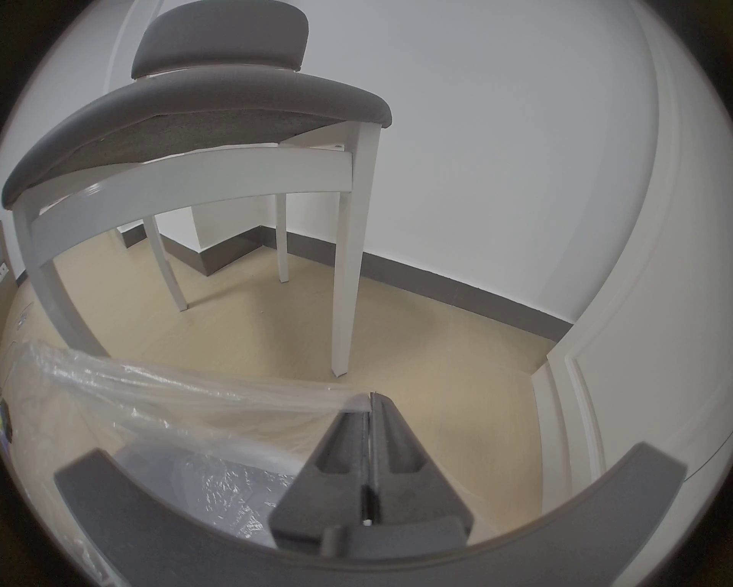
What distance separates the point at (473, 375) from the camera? Approximately 43cm.
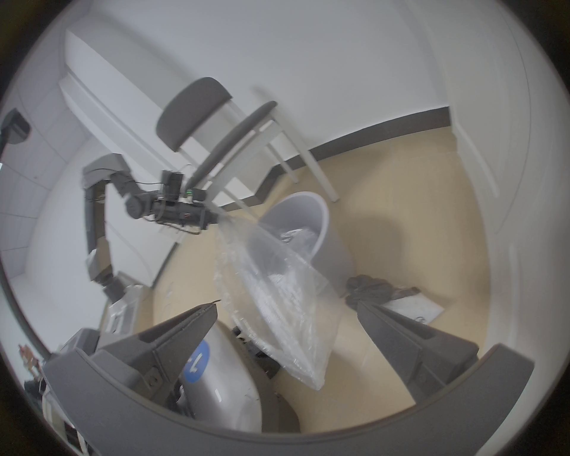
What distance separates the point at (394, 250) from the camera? Approximately 36cm.
